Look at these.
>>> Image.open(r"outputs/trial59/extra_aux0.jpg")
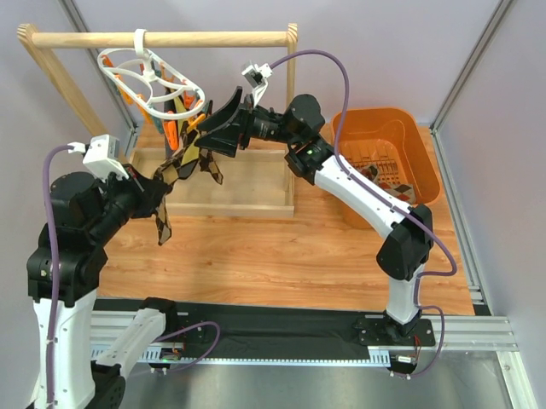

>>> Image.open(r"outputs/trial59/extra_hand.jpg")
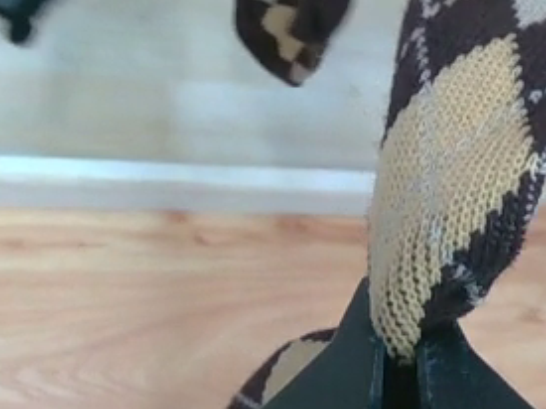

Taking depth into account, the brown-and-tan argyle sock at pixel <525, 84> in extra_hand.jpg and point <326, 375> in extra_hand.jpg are 4.8 cm apart.
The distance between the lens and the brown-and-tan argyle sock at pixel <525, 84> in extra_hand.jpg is 10.4 cm.
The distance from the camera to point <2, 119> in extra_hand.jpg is 54.1 cm.
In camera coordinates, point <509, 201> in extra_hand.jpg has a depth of 10.0 cm.
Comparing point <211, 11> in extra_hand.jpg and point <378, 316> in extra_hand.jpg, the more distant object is point <211, 11> in extra_hand.jpg.
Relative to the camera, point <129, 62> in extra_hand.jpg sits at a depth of 57.2 cm.
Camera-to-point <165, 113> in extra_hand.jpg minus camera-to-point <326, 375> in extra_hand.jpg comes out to 47.2 cm.
